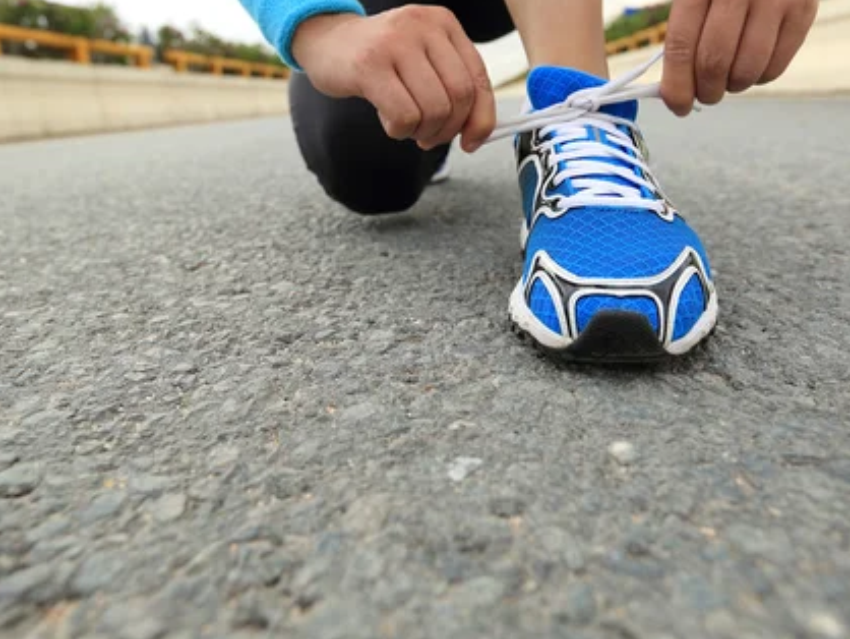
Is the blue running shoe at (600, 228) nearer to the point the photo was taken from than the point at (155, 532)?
No.

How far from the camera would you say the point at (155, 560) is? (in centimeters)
30.8 cm.

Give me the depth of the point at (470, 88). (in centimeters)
46.3 cm.

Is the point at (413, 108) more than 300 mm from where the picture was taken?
Yes.

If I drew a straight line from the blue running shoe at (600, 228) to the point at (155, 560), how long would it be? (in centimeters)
28.1 cm.

